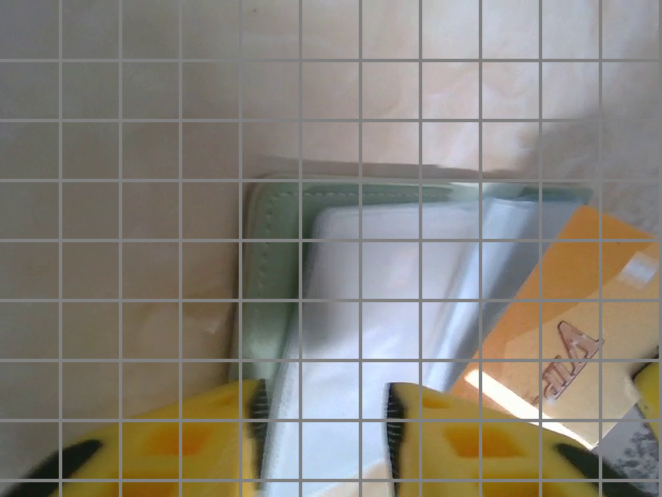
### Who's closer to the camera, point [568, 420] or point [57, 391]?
Point [57, 391]

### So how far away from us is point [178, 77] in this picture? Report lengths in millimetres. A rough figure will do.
About 62 mm

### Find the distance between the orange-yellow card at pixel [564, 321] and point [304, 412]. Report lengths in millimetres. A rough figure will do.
About 92 mm

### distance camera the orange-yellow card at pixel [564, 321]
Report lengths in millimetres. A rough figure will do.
About 136 mm

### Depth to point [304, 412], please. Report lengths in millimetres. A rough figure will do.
About 110 mm

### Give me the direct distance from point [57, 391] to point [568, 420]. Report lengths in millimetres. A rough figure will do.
About 150 mm

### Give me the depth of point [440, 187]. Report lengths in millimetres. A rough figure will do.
About 112 mm

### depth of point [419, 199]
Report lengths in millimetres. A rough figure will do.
About 108 mm

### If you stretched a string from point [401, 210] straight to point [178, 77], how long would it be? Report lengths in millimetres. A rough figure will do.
About 60 mm

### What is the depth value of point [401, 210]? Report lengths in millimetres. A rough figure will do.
About 101 mm

